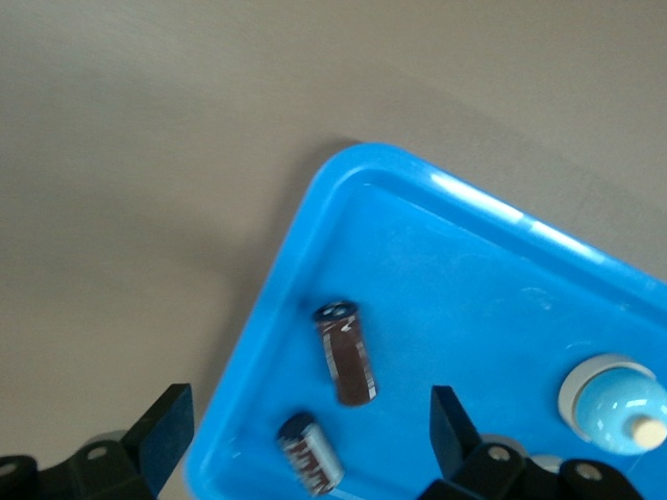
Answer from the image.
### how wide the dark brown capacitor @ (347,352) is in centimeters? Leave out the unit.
2.4

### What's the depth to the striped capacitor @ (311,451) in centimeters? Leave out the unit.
26.1

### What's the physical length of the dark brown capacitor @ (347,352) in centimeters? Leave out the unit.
6.6

